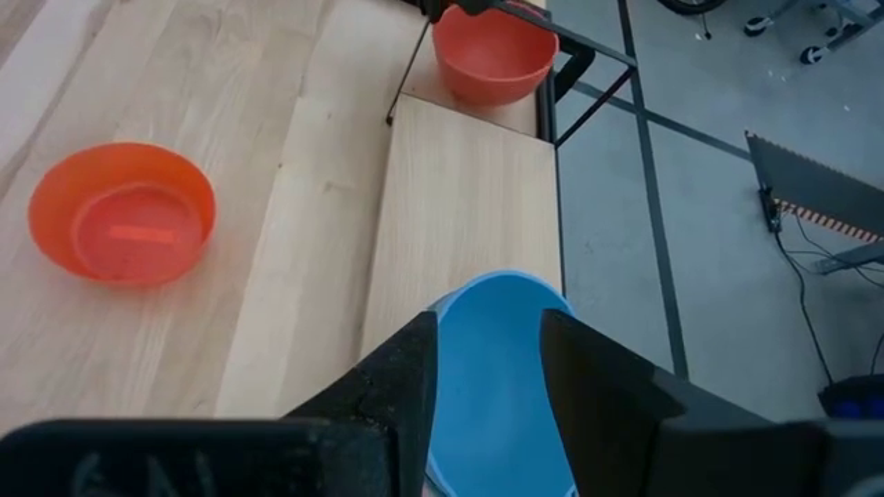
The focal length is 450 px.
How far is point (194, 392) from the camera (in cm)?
34.4
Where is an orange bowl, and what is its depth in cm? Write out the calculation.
Location: (120, 211)
Endpoints: (122, 144), (122, 283)
Apparent size = 283 - 144 = 139 px
True size ≈ 11.2 cm
Depth = focal length × true size / apparent size = 450 × 11.2 / 139 = 36.3 cm
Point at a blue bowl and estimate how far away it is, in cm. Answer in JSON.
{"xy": [495, 442], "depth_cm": 33.2}
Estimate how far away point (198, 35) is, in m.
0.46
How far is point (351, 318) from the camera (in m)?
0.41
